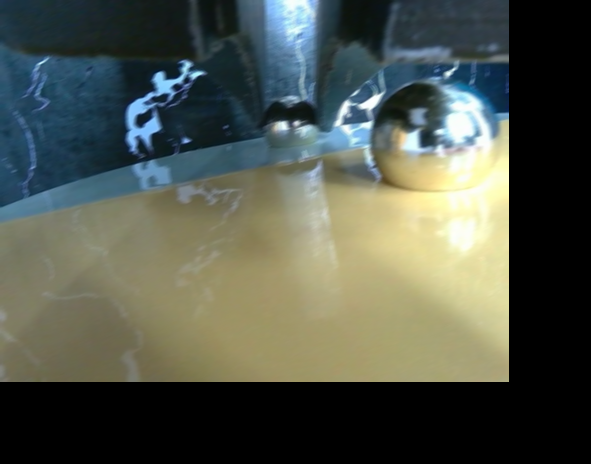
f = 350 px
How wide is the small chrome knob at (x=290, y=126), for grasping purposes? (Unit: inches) It measures about 0.8 inches.
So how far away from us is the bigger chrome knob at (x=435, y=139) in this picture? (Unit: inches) Estimated at 3.2 inches.
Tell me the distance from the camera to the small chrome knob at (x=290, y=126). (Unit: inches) I'd estimate 5.1 inches.
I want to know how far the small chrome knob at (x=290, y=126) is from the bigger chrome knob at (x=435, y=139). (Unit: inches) Estimated: 2.3 inches.
